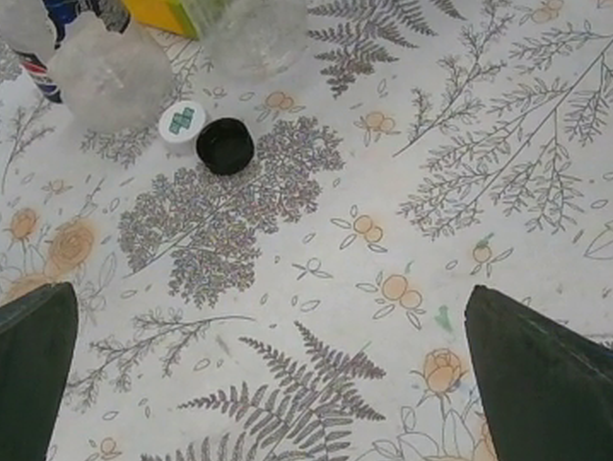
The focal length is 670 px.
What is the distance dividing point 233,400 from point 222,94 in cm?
17.7

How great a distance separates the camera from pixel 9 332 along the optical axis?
0.113 meters

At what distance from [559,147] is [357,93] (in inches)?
4.26

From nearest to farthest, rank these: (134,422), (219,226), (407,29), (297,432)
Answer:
(297,432)
(134,422)
(219,226)
(407,29)

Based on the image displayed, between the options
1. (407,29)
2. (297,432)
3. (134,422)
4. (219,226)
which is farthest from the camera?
(407,29)

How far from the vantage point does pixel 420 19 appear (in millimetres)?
377

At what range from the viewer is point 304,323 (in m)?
0.319

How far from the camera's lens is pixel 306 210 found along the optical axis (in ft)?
1.130

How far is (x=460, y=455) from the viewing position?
0.280 meters

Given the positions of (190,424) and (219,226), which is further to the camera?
(219,226)

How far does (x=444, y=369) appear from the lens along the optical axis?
0.295 metres

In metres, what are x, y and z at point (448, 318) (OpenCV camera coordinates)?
(0.063, 0.039, 0.304)

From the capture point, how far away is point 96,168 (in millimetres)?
390

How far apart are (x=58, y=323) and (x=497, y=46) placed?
29.2 centimetres

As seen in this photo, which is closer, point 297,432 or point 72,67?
point 297,432

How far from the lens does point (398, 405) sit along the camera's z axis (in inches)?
11.55

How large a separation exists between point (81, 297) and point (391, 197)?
173 millimetres

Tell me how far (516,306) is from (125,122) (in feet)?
0.975

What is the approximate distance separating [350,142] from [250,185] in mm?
58

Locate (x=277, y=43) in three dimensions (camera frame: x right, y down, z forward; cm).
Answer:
(-1.6, -10.3, 36.8)

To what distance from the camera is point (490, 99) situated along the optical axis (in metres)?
0.346

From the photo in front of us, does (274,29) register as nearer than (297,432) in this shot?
No

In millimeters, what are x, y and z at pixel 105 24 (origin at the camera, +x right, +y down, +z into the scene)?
(-99, -101, 323)
